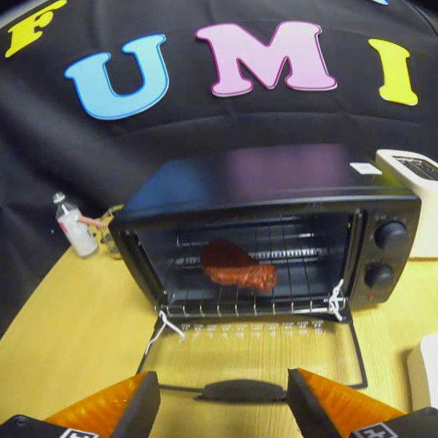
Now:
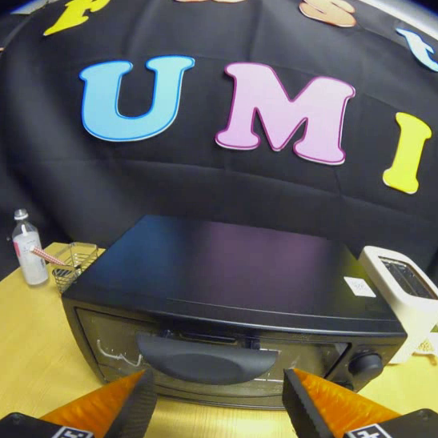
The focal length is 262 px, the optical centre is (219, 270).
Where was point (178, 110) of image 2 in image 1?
[169, 77]
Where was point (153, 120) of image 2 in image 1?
[150, 91]
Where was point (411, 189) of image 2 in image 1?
[412, 101]
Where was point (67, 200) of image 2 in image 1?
[97, 180]
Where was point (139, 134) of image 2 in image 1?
[142, 106]
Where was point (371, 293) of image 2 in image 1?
[378, 172]
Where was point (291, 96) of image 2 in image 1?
[265, 42]
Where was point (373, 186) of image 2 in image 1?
[374, 103]
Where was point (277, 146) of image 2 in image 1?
[270, 84]
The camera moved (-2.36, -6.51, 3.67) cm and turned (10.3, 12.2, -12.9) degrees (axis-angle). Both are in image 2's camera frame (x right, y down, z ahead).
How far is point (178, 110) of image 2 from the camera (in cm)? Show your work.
In image 1: (169, 77)
Lens distortion: too large to triangulate
Estimated depth ≈ 56.5 cm
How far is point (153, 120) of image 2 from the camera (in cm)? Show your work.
In image 1: (150, 91)
Lens distortion: too large to triangulate
Estimated depth ≈ 57.9 cm
